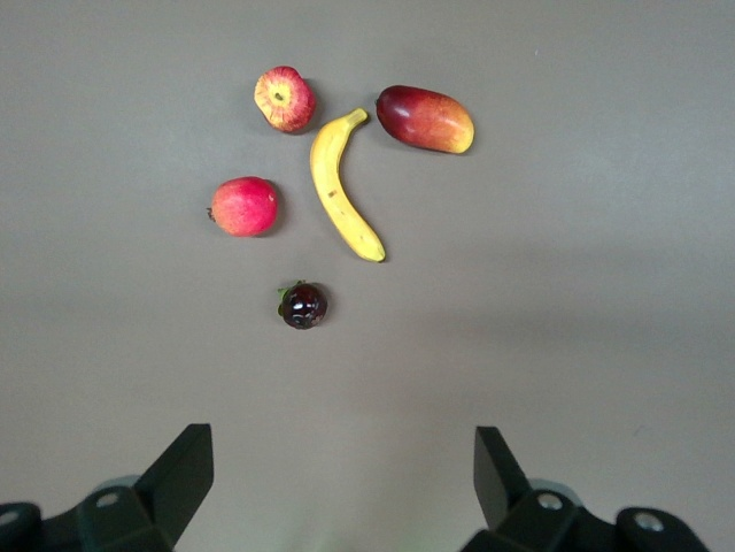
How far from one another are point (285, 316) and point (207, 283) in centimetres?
13.3

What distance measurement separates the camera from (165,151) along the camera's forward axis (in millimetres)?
588

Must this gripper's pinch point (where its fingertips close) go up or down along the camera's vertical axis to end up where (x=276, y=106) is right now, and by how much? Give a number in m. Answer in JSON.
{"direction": "up", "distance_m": 0.262}

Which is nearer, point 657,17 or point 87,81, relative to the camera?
point 657,17

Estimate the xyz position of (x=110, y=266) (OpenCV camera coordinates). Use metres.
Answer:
(-0.367, -0.021, 0.622)

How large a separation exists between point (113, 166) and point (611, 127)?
0.651m

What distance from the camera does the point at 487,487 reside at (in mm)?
134

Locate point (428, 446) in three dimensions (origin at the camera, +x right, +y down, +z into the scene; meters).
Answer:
(0.084, 0.242, 0.649)

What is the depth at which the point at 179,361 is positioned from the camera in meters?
0.645

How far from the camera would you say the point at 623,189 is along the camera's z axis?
565mm

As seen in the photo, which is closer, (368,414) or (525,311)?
(525,311)

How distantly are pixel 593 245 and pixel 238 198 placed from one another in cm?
45.4

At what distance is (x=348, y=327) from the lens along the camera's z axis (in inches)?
24.44

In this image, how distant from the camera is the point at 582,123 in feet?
1.814

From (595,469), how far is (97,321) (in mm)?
754

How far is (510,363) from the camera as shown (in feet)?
2.026

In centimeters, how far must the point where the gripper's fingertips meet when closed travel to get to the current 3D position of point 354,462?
53.8

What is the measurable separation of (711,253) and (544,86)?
30.7 centimetres

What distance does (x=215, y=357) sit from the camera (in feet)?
2.103

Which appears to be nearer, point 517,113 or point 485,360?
point 517,113

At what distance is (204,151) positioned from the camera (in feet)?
1.922

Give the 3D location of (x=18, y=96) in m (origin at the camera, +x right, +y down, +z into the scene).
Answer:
(-0.465, -0.244, 0.583)

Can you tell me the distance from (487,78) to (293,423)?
538 millimetres

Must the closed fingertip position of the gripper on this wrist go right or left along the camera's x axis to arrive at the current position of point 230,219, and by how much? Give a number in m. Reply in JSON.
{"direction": "left", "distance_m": 0.158}

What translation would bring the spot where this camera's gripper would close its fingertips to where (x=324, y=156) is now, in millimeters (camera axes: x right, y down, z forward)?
(-46, -212, 375)
